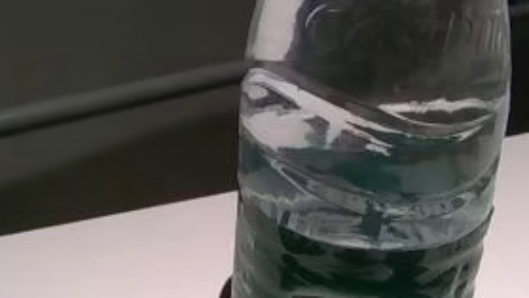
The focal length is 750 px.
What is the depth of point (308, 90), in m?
0.15
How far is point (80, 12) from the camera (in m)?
0.85
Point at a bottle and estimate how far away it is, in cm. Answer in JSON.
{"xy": [376, 86], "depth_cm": 14.8}
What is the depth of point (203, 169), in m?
1.05
